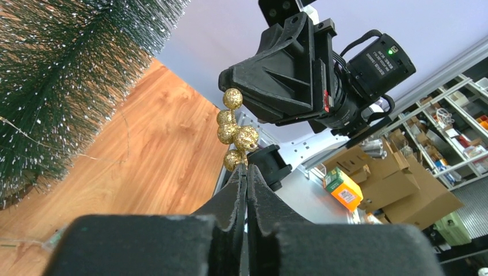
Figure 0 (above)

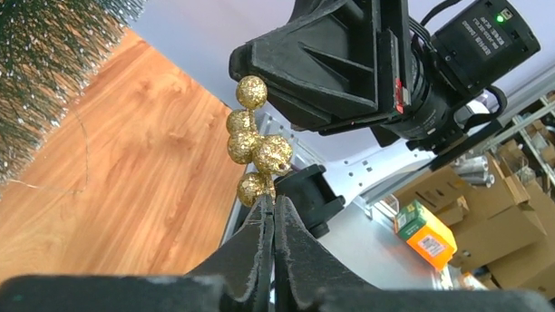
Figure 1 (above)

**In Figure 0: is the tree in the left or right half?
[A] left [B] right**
[A]

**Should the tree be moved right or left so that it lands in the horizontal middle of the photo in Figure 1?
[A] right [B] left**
[A]

